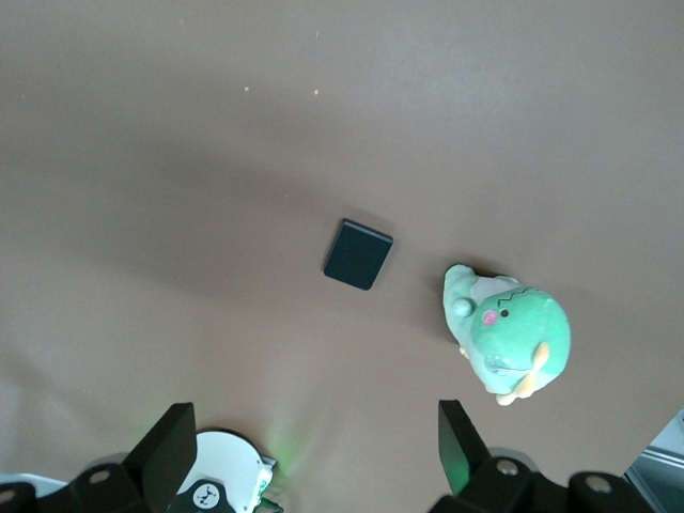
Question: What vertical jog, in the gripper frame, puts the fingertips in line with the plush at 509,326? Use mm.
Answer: 41 millimeters down

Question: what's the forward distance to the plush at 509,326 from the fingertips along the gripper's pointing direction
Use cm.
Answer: approx. 25.6 centimeters

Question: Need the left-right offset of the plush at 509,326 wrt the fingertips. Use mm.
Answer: 183 millimeters right

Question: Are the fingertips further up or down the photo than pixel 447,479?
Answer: up

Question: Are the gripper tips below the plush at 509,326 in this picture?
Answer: yes

